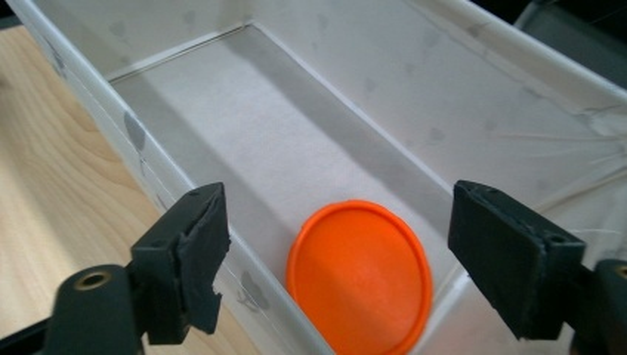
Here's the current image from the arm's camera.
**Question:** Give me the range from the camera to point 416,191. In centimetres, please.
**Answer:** 38.0 centimetres

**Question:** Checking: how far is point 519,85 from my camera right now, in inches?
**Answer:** 10.8 inches

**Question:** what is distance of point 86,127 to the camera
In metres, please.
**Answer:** 0.364 metres

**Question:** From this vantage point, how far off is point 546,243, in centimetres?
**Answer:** 6.5 centimetres

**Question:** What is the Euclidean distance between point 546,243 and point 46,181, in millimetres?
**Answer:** 414 millimetres

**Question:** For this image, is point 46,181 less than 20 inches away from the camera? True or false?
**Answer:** True

